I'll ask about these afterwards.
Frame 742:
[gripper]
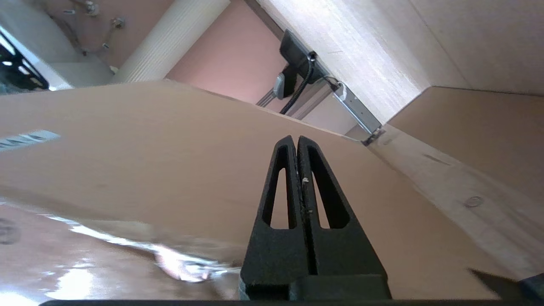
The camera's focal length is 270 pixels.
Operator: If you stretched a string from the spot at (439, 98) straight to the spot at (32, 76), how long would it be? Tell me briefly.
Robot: Looks like 121.1 cm.
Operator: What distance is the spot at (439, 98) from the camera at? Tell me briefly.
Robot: Approximately 34.9 cm.
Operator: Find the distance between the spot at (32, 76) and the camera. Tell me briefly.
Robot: Its depth is about 93.8 cm.
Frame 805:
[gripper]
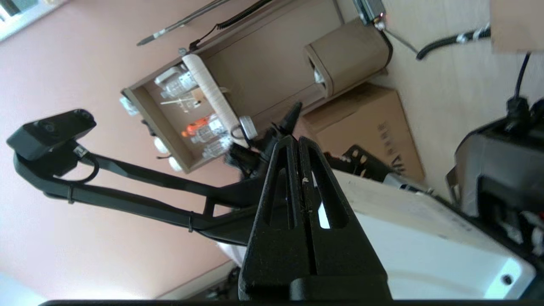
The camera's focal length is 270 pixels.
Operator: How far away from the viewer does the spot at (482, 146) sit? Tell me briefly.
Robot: Roughly 44.7 cm from the viewpoint.
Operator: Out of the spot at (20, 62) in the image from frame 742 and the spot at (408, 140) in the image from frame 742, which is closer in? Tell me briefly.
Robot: The spot at (408, 140) in the image from frame 742.
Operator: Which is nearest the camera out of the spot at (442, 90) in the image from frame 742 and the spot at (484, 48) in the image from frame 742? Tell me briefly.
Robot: It's the spot at (484, 48) in the image from frame 742.
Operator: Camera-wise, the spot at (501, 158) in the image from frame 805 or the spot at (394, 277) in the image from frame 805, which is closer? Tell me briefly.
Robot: Looks like the spot at (394, 277) in the image from frame 805.
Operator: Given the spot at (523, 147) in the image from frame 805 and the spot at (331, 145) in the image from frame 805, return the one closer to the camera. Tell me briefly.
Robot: The spot at (523, 147) in the image from frame 805 is in front.
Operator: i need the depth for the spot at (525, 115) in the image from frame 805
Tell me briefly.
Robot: It's roughly 42.1 cm from the lens.
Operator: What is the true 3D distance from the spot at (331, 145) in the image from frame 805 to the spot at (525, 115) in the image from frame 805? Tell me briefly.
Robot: My estimate is 67.6 cm.
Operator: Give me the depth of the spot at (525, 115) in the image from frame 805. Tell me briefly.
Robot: It's roughly 42.1 cm from the lens.
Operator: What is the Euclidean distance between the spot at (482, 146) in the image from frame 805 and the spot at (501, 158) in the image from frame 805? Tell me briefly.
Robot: About 3.5 cm apart.
